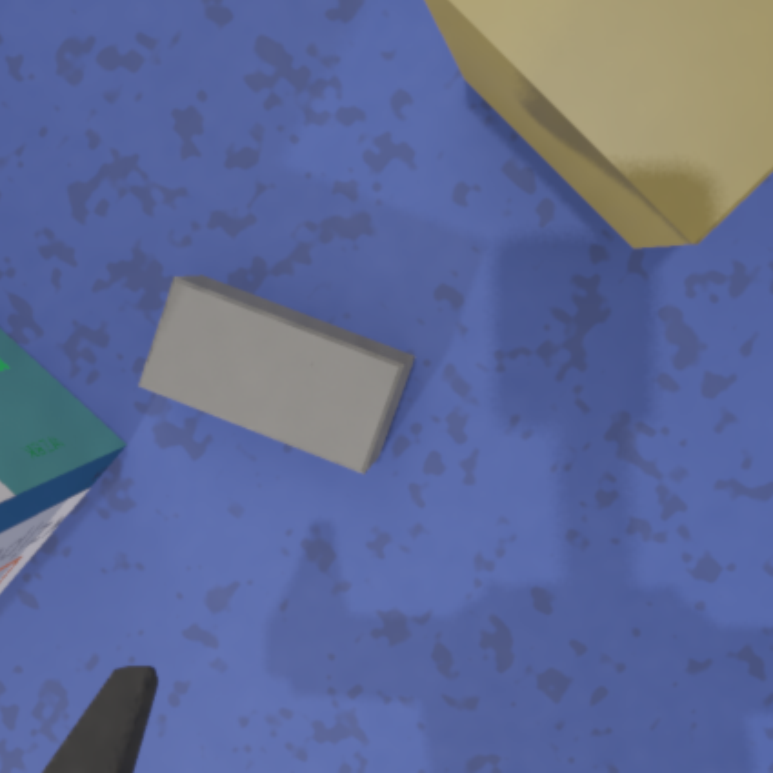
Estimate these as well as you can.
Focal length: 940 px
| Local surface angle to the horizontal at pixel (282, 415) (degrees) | 0 degrees |
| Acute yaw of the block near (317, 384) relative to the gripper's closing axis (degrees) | 20 degrees |
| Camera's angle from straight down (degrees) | 13 degrees |
